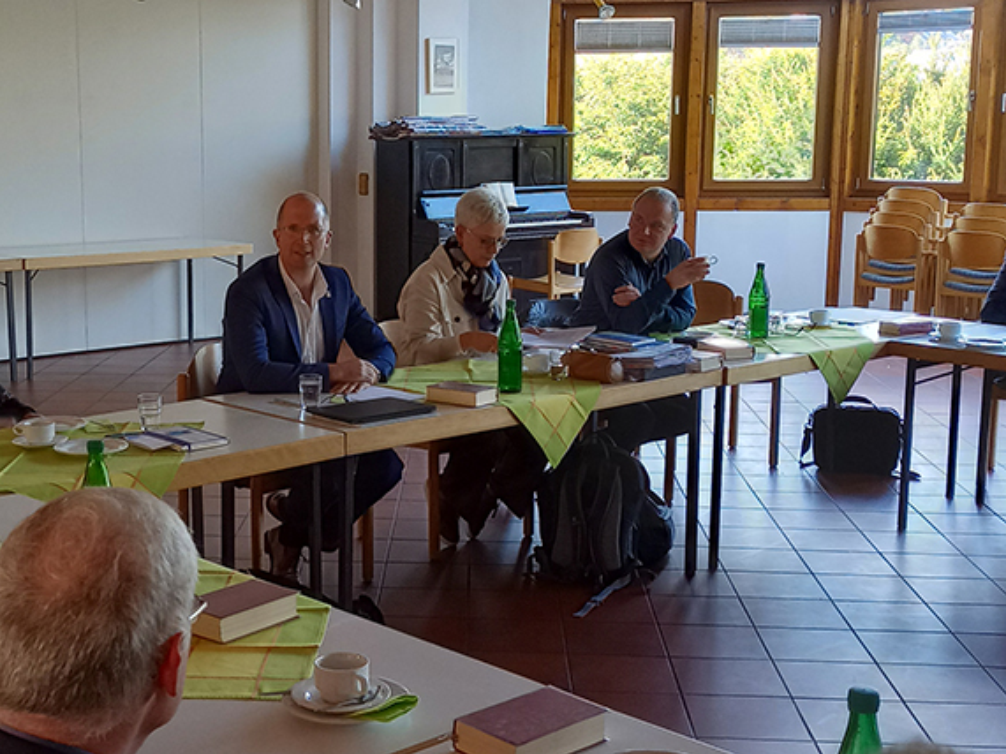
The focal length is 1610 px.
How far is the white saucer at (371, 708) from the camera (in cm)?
232.6
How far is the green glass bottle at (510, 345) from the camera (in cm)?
478.9
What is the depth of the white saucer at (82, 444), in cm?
407.8
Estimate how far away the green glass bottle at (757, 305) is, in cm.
585.9
